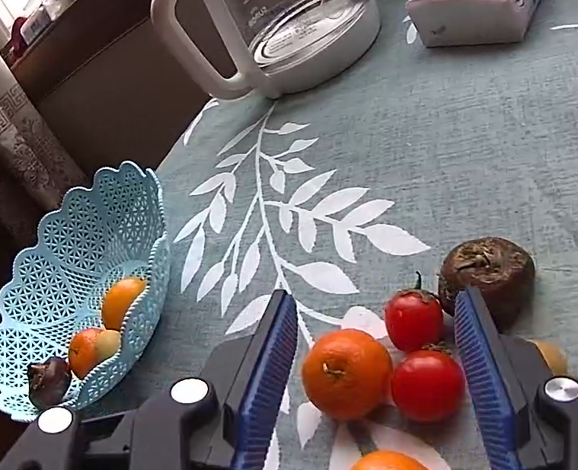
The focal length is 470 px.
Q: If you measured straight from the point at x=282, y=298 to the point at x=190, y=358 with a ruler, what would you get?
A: 18.5 cm
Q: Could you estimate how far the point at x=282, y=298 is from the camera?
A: 12.1 cm
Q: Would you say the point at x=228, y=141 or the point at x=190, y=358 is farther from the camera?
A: the point at x=228, y=141
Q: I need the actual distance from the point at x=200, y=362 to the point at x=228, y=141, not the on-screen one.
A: 22.7 cm
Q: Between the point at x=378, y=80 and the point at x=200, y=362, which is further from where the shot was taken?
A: the point at x=378, y=80
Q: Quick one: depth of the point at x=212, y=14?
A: 39.0 cm
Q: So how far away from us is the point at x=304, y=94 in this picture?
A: 42.8 cm
